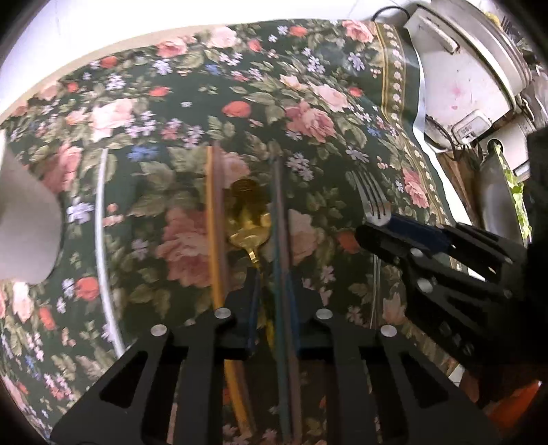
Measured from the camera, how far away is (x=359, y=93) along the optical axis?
25.6 centimetres

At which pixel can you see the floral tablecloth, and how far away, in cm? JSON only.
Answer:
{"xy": [308, 113], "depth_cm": 20.8}

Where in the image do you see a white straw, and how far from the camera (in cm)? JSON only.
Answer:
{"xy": [100, 240], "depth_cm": 11.4}

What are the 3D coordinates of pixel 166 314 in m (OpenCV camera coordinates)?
(-0.072, 0.062, 0.116)

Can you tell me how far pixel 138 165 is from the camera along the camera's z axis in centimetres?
14.0

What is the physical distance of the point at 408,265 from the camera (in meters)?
0.092

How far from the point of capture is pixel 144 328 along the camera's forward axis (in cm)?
10.8

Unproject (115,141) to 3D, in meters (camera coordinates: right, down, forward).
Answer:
(-0.142, -0.071, 0.139)

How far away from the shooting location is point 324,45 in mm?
212

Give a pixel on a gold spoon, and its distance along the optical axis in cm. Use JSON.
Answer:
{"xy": [248, 223], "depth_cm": 14.6}

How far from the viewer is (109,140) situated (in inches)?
5.37

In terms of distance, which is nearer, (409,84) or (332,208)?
(332,208)

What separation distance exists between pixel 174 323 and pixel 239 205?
9.5cm

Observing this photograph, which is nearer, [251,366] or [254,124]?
[251,366]

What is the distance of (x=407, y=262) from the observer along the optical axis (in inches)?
3.68

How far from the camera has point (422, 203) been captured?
0.734ft

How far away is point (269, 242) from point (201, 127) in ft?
0.382

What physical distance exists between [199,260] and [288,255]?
2.41 inches

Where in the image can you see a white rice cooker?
(469, 68)

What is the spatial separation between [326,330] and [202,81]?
24.6 centimetres

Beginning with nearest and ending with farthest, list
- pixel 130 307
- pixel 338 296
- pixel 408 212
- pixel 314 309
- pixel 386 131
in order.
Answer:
1. pixel 314 309
2. pixel 130 307
3. pixel 338 296
4. pixel 408 212
5. pixel 386 131

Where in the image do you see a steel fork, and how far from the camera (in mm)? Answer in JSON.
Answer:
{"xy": [373, 202], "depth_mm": 140}
